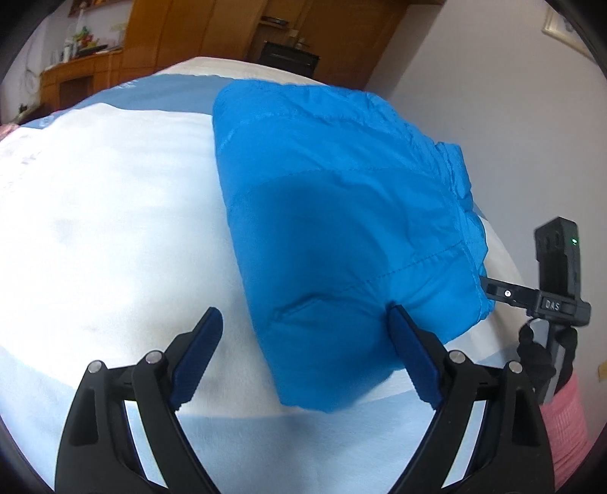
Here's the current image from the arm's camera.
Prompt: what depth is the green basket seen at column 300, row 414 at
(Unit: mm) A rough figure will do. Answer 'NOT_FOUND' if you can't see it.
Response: NOT_FOUND

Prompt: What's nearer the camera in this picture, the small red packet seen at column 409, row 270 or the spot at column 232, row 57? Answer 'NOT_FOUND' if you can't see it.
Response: NOT_FOUND

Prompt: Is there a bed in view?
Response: Yep.

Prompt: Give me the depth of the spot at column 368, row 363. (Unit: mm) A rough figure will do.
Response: 102mm.

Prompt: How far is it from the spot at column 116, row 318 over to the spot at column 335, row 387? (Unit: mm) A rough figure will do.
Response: 130mm.

